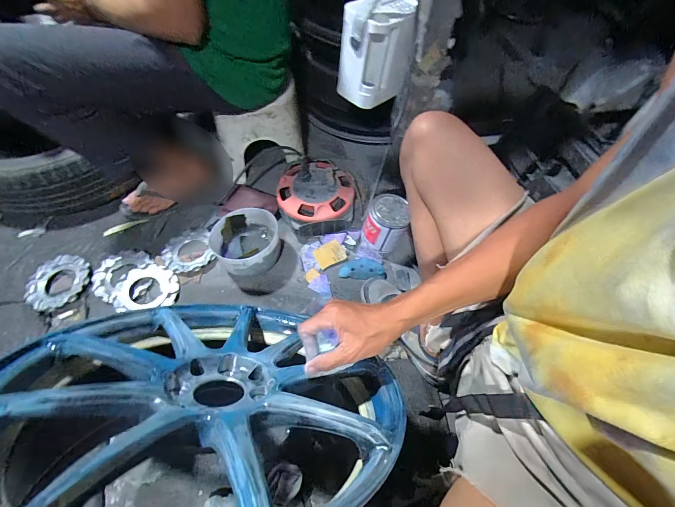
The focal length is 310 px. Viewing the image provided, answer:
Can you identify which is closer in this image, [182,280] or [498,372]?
[498,372]

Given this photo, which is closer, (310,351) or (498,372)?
(498,372)

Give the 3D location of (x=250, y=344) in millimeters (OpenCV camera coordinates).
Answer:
(-155, 162, 556)

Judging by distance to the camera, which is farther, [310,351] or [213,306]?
[213,306]

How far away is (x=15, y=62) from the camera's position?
478mm

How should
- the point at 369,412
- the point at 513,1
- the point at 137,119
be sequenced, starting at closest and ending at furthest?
the point at 369,412, the point at 137,119, the point at 513,1

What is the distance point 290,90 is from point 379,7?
0.985 feet

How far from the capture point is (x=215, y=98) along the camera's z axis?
0.685 m

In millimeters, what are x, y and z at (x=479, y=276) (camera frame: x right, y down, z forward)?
(168, 28, 368)

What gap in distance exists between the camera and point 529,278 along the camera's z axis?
0.951 feet

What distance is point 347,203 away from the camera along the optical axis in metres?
0.786

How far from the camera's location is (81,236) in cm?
79.7

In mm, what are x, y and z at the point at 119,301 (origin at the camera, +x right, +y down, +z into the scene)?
(-498, 108, 709)

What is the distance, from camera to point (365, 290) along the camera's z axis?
73.2 centimetres

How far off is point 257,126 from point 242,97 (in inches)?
3.34

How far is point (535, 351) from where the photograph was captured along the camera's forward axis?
0.266 meters

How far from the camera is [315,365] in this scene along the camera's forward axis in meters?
0.388

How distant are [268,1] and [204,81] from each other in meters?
0.304

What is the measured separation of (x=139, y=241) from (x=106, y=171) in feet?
0.616

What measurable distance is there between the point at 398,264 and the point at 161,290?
0.582 meters

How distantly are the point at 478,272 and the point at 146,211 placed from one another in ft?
2.700

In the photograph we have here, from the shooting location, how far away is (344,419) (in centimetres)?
31.2

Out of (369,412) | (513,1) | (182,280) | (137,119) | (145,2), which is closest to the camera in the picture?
(369,412)
